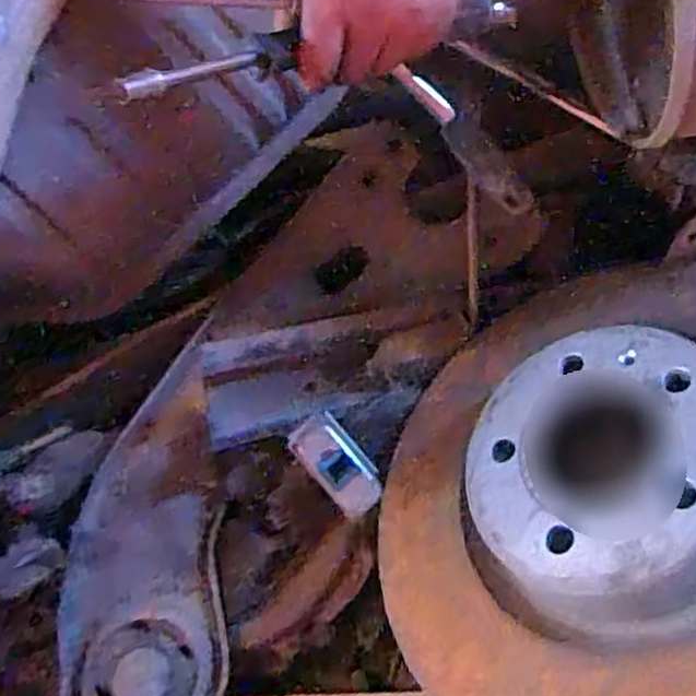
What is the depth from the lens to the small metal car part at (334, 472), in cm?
50.8
